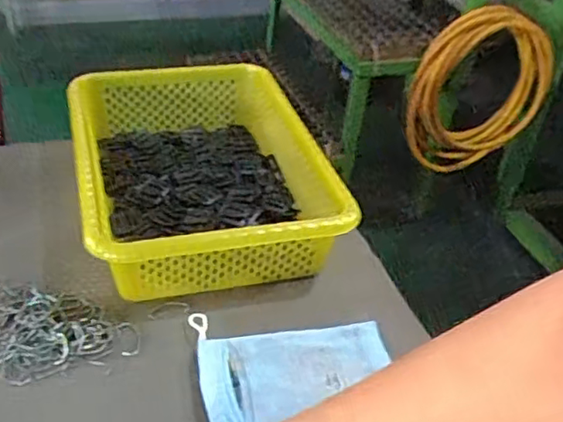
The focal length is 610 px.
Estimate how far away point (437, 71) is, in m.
1.43
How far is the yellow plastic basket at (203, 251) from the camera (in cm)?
69.7
